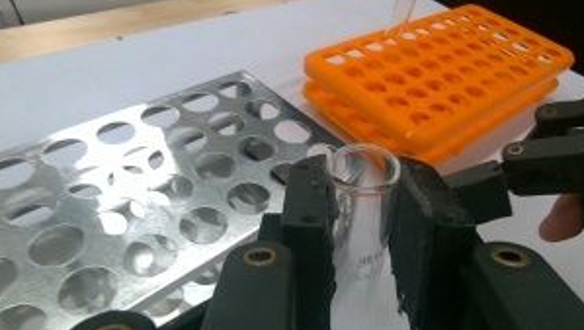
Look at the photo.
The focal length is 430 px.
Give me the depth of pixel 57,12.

1868 mm

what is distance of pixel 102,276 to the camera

150 mm

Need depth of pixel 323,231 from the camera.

80 mm

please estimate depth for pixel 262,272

70 mm

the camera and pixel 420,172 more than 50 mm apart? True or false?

true

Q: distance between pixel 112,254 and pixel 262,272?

107 mm

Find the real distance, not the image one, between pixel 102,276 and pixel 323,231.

105 mm

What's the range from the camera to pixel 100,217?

168 mm

